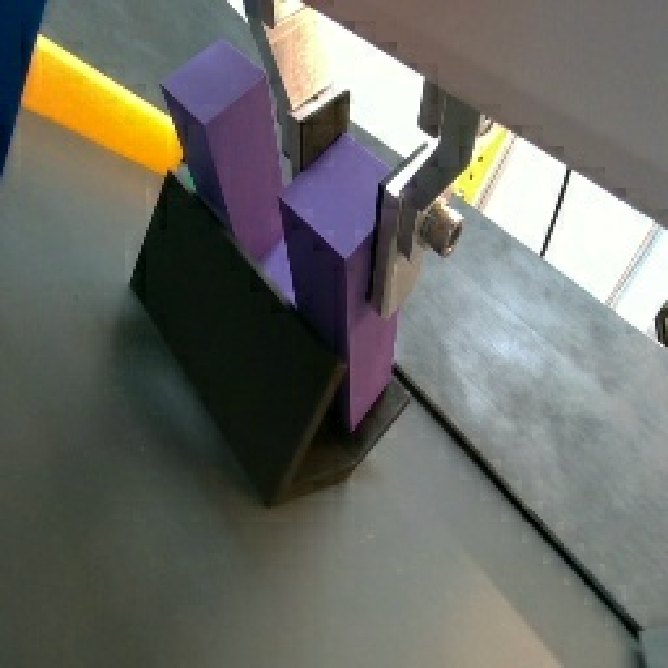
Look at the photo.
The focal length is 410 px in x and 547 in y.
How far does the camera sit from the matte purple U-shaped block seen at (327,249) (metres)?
0.119 m
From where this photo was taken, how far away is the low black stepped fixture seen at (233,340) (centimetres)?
16.3 cm
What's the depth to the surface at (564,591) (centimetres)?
25.6 cm
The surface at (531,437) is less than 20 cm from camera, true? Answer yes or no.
no
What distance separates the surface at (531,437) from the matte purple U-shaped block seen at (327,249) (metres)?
0.286 m
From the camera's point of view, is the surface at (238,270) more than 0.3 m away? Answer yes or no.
no
